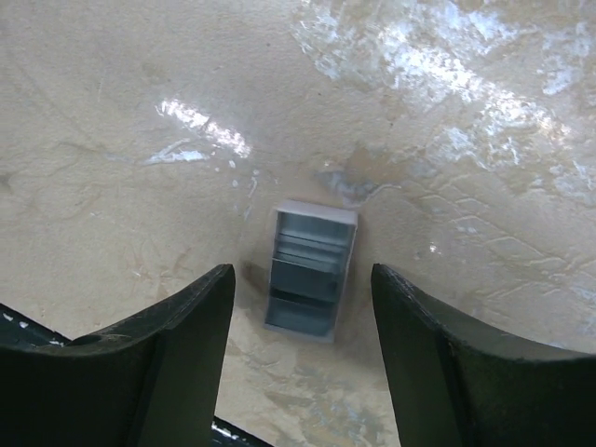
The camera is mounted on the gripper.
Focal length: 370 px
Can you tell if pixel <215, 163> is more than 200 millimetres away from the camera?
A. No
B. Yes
A.
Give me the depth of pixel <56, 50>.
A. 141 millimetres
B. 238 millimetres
A.
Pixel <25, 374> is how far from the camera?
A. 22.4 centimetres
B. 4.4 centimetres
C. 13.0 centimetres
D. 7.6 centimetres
B.
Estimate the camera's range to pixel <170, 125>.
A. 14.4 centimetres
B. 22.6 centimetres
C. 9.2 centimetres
A.
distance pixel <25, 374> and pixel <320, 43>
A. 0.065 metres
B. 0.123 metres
B.
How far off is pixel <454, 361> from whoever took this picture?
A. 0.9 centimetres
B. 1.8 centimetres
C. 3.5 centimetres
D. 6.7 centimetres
D.
